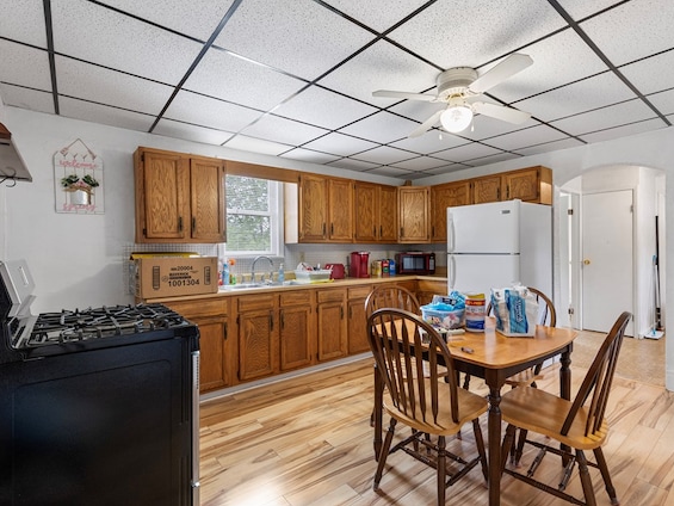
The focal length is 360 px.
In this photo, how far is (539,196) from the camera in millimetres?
3638

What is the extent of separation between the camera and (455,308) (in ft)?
7.15

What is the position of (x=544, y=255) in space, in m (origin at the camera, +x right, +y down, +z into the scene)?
(2.19, 0.03, 3.71)

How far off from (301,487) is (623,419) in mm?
2350

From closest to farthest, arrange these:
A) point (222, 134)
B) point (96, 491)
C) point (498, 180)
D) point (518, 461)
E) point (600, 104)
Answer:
point (96, 491)
point (518, 461)
point (600, 104)
point (222, 134)
point (498, 180)

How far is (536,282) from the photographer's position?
11.8 feet

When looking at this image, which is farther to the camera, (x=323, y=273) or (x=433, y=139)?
(x=323, y=273)

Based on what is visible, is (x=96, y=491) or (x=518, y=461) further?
(x=518, y=461)

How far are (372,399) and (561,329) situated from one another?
158 cm

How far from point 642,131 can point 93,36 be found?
4.13m

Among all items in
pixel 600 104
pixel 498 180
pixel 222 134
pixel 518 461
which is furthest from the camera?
pixel 498 180

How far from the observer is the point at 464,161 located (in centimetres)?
421

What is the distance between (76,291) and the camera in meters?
2.99

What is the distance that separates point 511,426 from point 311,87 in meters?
2.24

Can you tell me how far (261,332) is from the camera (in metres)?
3.34

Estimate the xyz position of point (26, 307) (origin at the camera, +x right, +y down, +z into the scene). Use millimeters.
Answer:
(-1249, 219, 1524)

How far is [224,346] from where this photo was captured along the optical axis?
313cm

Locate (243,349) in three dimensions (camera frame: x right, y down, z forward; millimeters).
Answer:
(-812, 846, 3234)

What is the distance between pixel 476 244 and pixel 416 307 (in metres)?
1.23

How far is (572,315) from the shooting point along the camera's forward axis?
16.8 ft

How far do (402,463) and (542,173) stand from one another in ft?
10.2

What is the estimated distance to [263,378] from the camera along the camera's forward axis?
336cm

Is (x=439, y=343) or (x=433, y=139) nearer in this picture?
(x=439, y=343)
